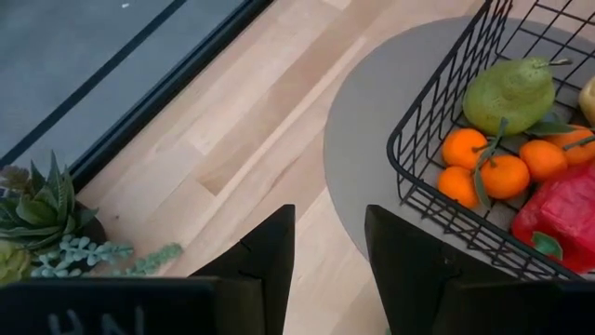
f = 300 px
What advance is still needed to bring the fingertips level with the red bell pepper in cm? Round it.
about 12 centimeters
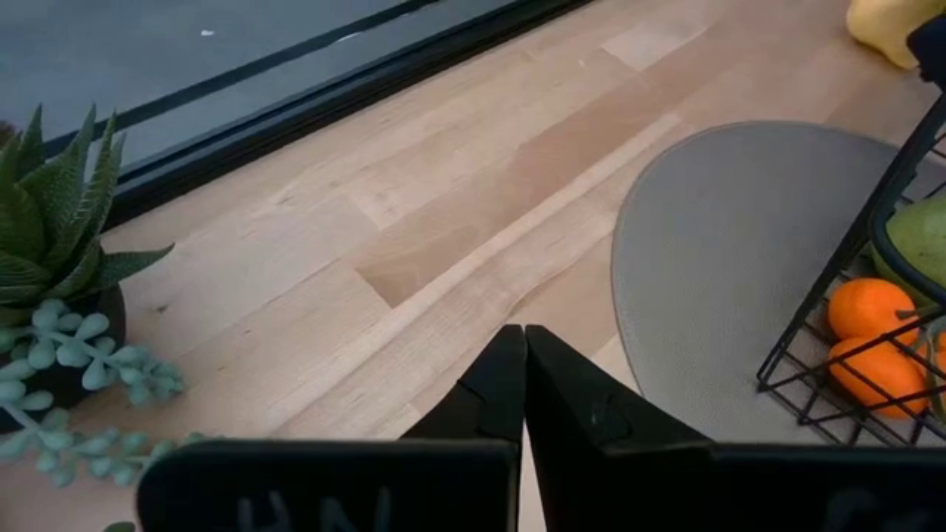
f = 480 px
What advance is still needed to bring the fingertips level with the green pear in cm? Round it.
about 17 centimeters
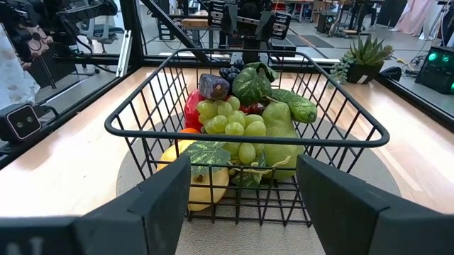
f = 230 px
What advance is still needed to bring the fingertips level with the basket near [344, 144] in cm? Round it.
about 5 centimeters
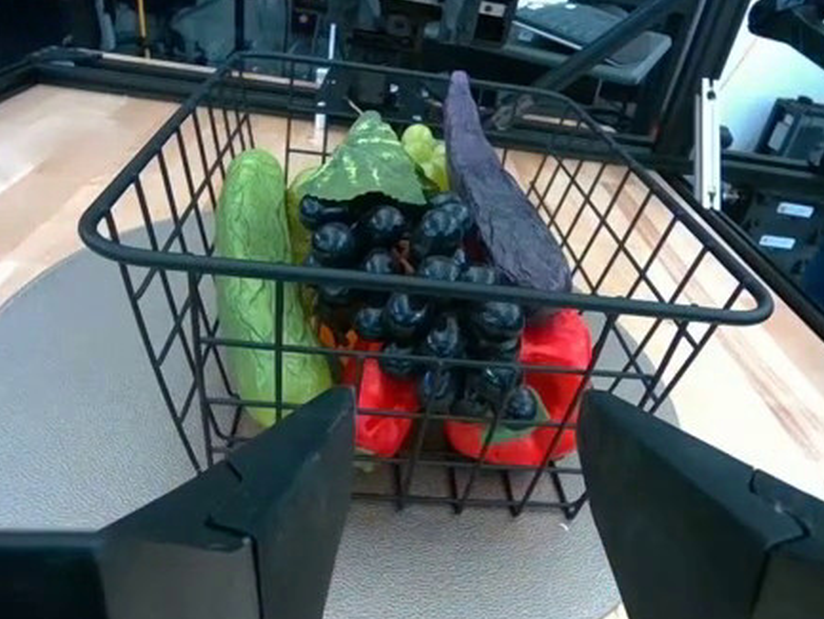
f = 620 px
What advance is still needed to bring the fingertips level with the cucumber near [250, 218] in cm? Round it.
about 19 centimeters
